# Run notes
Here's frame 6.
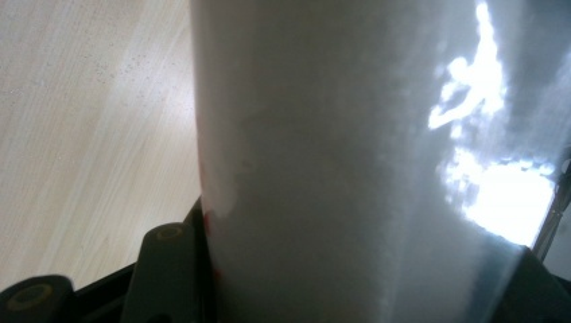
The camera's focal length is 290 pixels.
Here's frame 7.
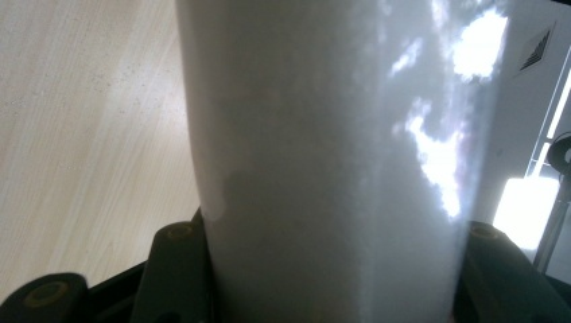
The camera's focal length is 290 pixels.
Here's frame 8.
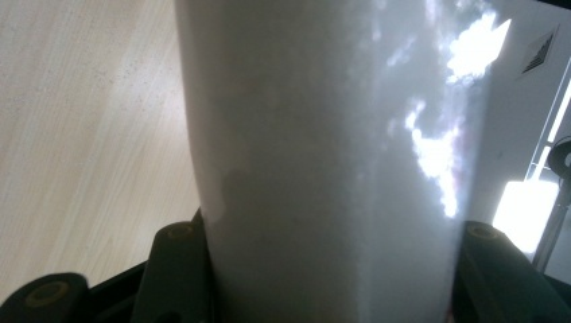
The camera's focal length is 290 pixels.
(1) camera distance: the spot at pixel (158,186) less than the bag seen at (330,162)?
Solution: no
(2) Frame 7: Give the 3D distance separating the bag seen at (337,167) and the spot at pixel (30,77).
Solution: roughly 19.1 centimeters
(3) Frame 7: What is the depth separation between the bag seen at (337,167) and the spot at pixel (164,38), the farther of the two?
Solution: roughly 20.8 centimeters
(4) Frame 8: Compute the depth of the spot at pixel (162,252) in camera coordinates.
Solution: roughly 7.0 centimeters
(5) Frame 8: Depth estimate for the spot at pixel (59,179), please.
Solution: roughly 20.3 centimeters
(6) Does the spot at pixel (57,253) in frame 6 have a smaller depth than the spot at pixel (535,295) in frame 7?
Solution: no
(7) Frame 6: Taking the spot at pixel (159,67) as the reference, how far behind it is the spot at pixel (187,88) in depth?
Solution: roughly 6.2 centimeters
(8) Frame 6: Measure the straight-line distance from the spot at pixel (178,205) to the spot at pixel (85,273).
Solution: roughly 15.9 centimeters
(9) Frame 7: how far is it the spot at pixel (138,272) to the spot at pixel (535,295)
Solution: roughly 8.9 centimeters
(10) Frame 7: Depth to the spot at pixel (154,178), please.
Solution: roughly 32.7 centimeters
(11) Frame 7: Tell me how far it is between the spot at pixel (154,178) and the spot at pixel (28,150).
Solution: roughly 15.5 centimeters
